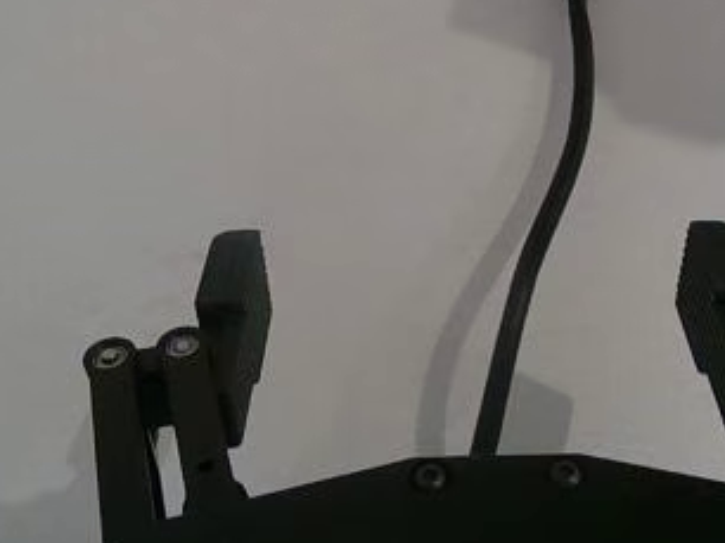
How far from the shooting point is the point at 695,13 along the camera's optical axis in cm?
25.2

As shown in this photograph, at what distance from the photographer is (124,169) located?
0.247m

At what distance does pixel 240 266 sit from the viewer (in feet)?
0.542

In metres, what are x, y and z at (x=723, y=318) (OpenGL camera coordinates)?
(0.060, -0.008, -0.151)

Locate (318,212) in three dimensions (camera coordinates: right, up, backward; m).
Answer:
(-0.011, 0.015, -0.236)

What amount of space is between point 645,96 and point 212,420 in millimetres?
156

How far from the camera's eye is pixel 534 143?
0.786ft

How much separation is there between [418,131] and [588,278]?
59 mm

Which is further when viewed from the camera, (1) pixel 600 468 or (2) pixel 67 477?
(2) pixel 67 477

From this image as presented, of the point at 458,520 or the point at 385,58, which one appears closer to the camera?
the point at 458,520

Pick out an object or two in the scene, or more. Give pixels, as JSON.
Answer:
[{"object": "data cable", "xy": [567, 167]}]

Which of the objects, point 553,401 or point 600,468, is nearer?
point 600,468

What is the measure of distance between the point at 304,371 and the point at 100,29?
116 mm

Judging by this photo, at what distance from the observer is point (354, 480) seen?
0.117 metres

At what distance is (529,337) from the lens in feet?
0.727

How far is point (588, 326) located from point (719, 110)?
72mm

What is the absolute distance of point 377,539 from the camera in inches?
4.31

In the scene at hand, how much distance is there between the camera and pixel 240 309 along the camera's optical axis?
15.9 cm
